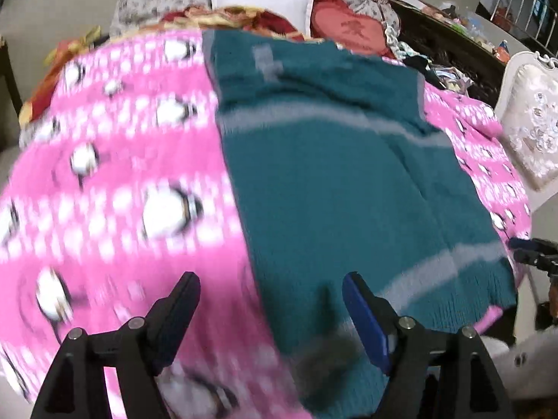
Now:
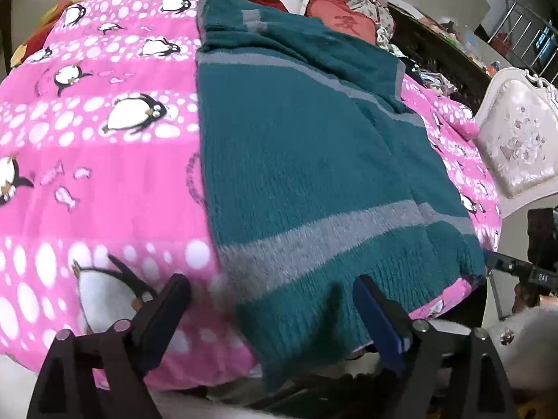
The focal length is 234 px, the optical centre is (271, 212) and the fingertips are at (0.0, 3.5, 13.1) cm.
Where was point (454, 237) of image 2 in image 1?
[484, 274]
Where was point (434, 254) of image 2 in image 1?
[465, 298]
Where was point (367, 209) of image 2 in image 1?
[405, 273]
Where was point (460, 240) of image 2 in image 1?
[490, 273]
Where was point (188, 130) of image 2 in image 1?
[231, 231]
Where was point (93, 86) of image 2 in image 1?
[115, 175]
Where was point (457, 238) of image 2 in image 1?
[487, 273]
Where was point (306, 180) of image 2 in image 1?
[347, 262]
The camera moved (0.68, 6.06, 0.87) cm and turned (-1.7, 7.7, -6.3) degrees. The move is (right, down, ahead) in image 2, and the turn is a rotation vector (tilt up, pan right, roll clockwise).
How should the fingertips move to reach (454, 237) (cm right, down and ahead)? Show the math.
In image 1: (484, 274)
Lens distortion: too large to triangulate
Depth ≈ 19.9 cm
Right of the camera ≈ 20.3 cm
Down from the camera ≈ 2.8 cm
Offset = (right, down, depth) − fingertips = (20.3, 2.8, 19.9) − (0.0, 3.5, 13.1) = (20.3, -0.7, 6.8) cm
Would closing now pinch that exact spot? no
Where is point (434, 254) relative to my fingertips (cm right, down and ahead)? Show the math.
In image 1: (465, 298)
Lens distortion: too large to triangulate
Depth ≈ 17.8 cm
Right of the camera ≈ 15.3 cm
Down from the camera ≈ 4.0 cm
Offset = (right, down, depth) − fingertips = (15.3, 4.0, 17.8) − (0.0, 3.5, 13.1) = (15.3, 0.5, 4.7) cm
Would closing now pinch that exact spot? no
